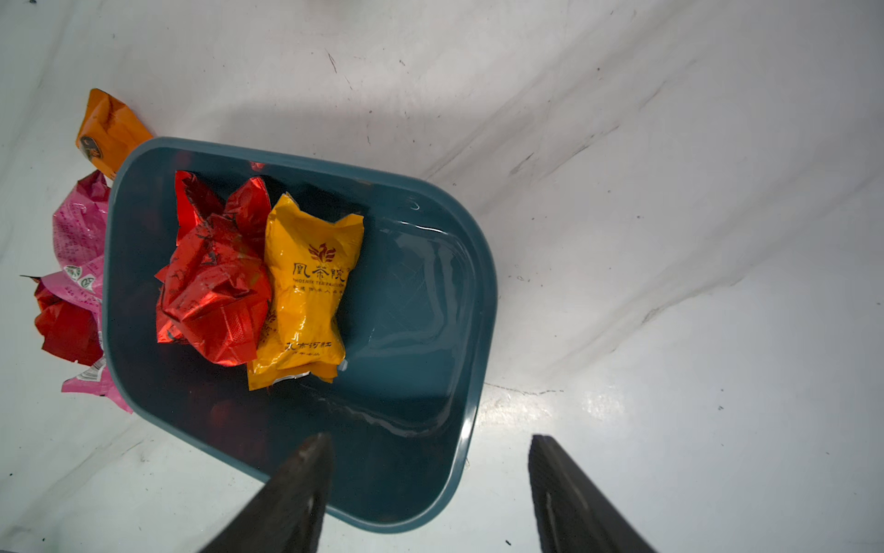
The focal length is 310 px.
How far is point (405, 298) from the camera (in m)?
0.20
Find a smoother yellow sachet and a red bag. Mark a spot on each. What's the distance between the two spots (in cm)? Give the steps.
Smoother yellow sachet: pixel (311, 250), depth: about 17.2 cm
Red bag: pixel (216, 291), depth: about 14.7 cm
Difference in the image plane: about 4.0 cm
Depth difference = 17.2 - 14.7 = 2.5 cm
Total distance = sqrt(difference in the image plane^2 + depth difference^2) = sqrt(4.0^2 + 2.5^2) = 4.7 cm
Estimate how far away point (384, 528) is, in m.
0.15
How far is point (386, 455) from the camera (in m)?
0.19
